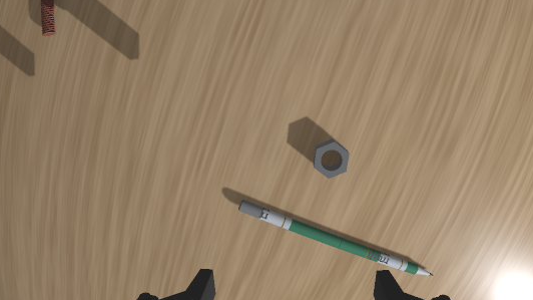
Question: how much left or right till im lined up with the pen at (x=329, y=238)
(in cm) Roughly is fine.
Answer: right: 2 centimeters

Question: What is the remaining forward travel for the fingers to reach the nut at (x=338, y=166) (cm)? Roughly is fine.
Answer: 7 centimeters

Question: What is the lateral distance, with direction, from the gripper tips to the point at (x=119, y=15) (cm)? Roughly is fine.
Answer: left: 11 centimeters

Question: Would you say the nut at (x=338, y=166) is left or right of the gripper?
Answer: right

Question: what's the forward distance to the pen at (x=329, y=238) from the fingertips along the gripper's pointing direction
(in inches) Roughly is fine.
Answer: 3 inches

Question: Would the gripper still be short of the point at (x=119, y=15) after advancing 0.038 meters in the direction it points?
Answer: yes

